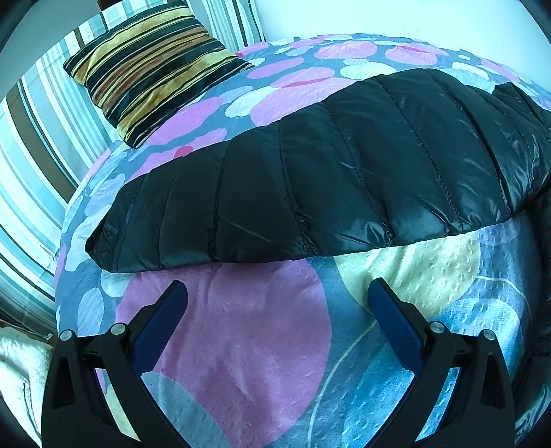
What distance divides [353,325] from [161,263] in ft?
0.399

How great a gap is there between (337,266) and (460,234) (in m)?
0.079

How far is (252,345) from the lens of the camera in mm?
96

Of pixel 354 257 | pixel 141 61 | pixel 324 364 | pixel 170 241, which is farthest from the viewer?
pixel 141 61

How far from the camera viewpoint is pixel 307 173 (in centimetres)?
13.3

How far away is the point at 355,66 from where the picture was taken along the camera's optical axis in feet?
0.965

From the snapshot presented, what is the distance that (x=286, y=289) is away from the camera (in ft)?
0.363

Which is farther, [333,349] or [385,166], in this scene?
[385,166]

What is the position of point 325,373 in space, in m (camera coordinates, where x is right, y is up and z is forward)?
(0.022, -0.067, 0.079)

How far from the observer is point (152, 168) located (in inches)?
9.80

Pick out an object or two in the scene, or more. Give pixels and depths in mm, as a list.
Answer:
- bed [242,347]: 96 mm
- black quilted jacket [348,177]: 123 mm
- striped pillow [154,71]: 367 mm

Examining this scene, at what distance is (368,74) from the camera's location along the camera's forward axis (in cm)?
26.0

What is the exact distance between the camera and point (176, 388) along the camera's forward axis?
0.282 ft

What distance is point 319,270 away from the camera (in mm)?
112

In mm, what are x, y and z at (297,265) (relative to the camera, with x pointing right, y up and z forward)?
(12, -23, 118)

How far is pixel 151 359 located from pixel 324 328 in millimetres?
78

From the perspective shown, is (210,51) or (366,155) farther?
(210,51)

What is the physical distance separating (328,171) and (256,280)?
0.078 m
